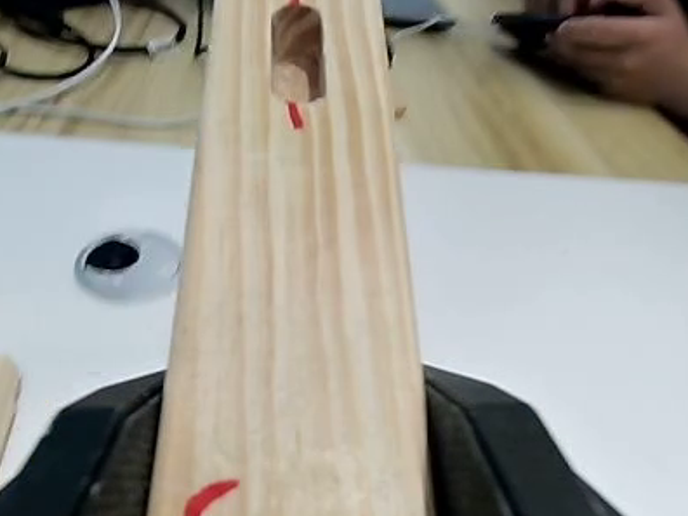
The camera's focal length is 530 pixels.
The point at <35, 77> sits 17.6in from the camera.
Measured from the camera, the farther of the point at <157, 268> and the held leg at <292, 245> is the point at <157, 268>.
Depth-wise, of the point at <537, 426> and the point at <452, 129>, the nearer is the point at <537, 426>.
